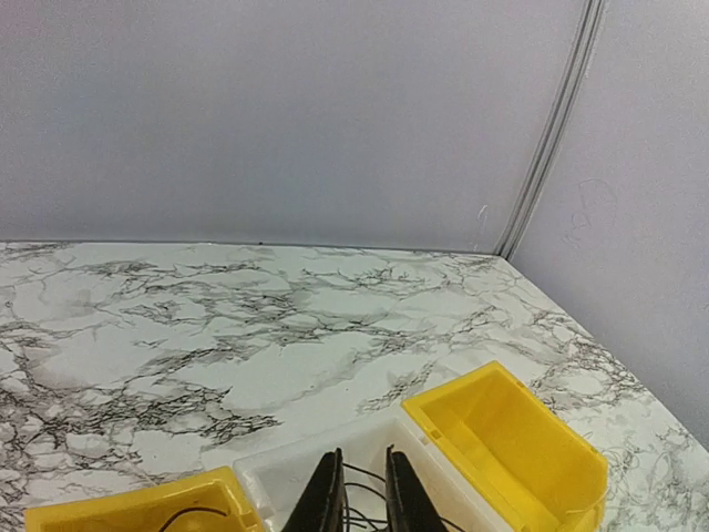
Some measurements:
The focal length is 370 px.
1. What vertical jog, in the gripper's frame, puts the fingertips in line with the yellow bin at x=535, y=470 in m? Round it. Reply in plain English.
Go 0.19 metres down.
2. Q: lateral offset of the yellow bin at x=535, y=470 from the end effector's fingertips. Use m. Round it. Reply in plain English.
0.15 metres to the right, approximately.
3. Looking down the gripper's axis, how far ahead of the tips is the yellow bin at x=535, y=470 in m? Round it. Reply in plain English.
0.12 metres.
